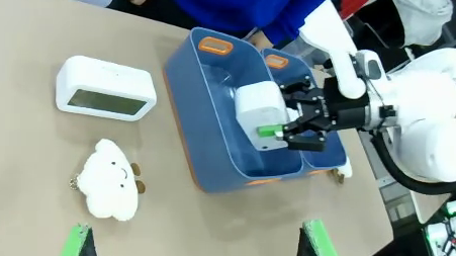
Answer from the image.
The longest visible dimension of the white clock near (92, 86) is 5.6 in.
